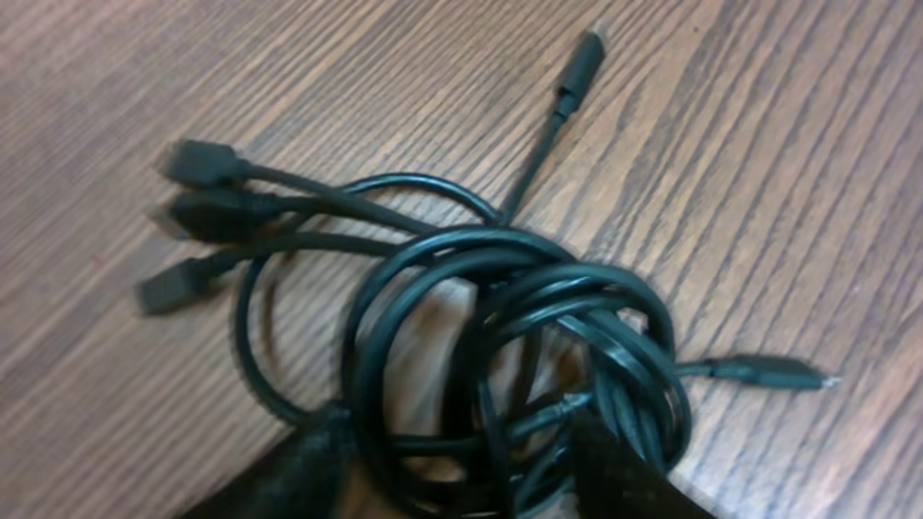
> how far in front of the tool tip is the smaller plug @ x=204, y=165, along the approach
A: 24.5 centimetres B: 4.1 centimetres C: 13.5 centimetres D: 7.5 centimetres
D: 7.5 centimetres
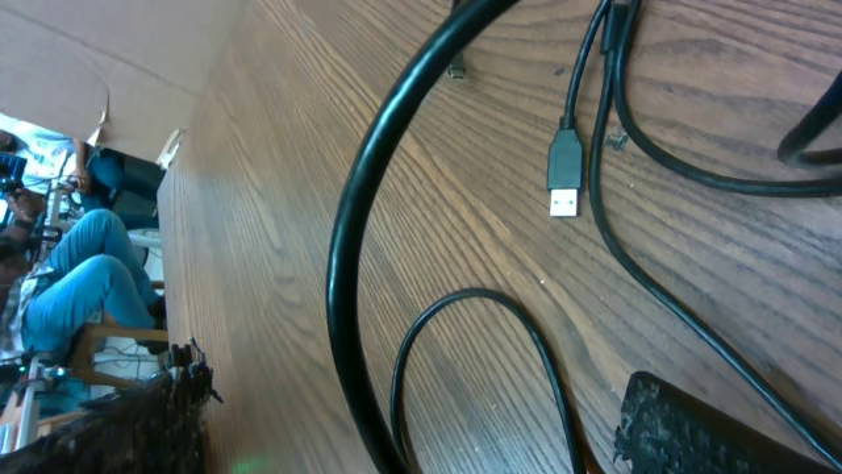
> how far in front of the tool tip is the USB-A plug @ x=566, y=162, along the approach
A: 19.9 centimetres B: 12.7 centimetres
B: 12.7 centimetres
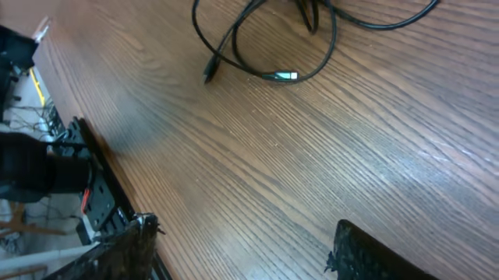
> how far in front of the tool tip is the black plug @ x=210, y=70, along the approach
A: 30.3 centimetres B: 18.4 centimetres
A: 30.3 centimetres
